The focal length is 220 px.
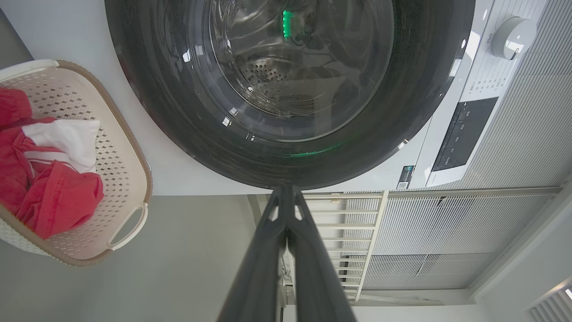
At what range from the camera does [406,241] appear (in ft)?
6.24

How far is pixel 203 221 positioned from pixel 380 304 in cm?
226.3

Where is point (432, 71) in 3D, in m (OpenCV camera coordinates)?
(0.209, -0.142, 0.302)

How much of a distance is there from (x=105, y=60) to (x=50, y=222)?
0.913 feet

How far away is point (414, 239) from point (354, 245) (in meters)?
0.52

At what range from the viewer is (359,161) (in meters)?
0.40

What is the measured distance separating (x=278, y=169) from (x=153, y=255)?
559mm

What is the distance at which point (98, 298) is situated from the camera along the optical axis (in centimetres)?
49.4

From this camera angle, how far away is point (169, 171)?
469 mm

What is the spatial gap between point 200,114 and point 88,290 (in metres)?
0.49

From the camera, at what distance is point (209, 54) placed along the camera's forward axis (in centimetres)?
35.7

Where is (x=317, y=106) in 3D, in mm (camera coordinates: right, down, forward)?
(60, -125, 418)

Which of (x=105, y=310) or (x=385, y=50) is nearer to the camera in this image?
(x=385, y=50)

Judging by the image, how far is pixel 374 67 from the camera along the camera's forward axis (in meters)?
0.35

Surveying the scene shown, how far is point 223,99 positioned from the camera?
0.40 metres

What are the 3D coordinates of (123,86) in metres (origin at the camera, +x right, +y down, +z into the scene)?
(-0.299, -0.153, 0.383)

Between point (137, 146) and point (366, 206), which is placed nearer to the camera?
point (137, 146)

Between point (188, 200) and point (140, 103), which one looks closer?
point (140, 103)

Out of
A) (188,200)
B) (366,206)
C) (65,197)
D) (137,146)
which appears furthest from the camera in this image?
(366,206)

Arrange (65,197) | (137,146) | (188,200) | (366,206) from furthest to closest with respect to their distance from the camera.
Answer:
(366,206)
(188,200)
(137,146)
(65,197)

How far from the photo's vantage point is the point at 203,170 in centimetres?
45.4

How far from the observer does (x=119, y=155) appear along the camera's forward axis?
0.43 m

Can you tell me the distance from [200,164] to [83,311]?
433 mm
